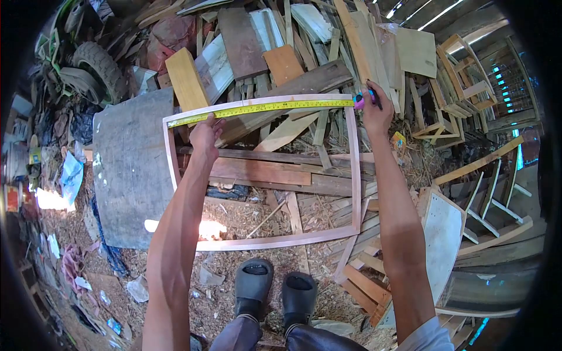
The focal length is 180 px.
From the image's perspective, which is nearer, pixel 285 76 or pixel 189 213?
pixel 189 213

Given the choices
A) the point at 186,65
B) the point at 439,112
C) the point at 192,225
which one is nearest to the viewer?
the point at 192,225

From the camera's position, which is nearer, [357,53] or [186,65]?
[186,65]

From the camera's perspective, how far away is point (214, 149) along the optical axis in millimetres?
359

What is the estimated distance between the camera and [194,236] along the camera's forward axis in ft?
0.824

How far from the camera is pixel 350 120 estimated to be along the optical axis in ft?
1.348

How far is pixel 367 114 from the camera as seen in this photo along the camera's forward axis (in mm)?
321

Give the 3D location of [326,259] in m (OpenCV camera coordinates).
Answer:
(0.159, 0.265, 0.514)

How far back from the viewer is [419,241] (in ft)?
0.636

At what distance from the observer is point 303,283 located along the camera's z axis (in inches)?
18.32

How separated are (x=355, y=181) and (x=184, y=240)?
0.415 meters

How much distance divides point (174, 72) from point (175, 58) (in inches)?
1.95

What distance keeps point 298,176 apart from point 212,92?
368mm

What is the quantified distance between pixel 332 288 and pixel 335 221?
0.235m

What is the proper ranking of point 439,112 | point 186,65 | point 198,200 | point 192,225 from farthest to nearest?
1. point 439,112
2. point 186,65
3. point 198,200
4. point 192,225

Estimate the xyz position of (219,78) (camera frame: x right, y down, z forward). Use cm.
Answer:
(-17.6, -30.3, 48.2)

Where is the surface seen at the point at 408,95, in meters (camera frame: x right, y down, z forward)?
(0.590, -0.358, 0.589)

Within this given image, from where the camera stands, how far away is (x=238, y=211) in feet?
1.647

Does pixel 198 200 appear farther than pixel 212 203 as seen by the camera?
No

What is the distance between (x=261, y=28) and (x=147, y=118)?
18.16 inches

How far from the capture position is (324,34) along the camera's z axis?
436 millimetres

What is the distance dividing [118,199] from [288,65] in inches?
26.84

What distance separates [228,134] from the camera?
0.483m
